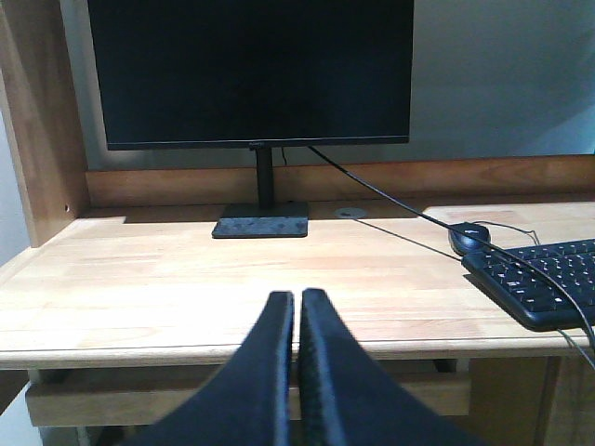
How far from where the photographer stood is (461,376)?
0.555 meters

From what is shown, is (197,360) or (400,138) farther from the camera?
(400,138)

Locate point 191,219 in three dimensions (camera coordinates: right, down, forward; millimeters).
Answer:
(-212, 22, 911)

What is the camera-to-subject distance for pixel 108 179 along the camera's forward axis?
3.239ft

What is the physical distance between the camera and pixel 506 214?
2.958ft

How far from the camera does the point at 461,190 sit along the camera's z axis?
1010 millimetres

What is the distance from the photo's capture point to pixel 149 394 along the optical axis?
1.798 ft

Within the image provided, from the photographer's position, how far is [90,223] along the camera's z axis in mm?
910

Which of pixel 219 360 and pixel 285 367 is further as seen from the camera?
pixel 219 360

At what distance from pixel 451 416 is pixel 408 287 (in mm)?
165

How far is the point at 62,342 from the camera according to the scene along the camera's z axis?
20.96 inches

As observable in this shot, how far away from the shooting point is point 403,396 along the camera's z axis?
7.2cm

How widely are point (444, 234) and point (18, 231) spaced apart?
754 millimetres

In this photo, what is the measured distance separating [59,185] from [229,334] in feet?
1.733

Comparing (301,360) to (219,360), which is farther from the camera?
(219,360)

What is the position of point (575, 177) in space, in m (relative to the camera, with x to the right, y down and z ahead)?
(0.599, -0.067, 1.004)

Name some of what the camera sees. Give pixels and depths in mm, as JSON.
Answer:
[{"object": "monitor", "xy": [251, 69], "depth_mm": 796}]

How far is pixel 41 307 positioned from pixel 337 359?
634 millimetres
